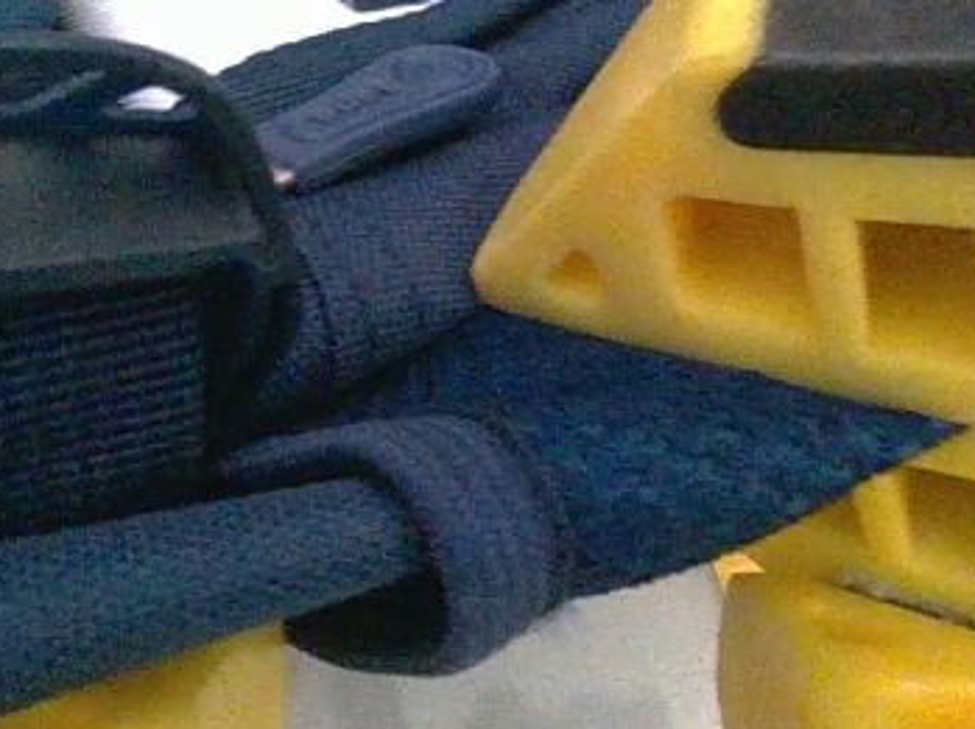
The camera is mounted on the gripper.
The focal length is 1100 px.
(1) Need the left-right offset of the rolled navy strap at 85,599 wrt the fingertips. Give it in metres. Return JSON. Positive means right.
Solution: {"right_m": -0.024}
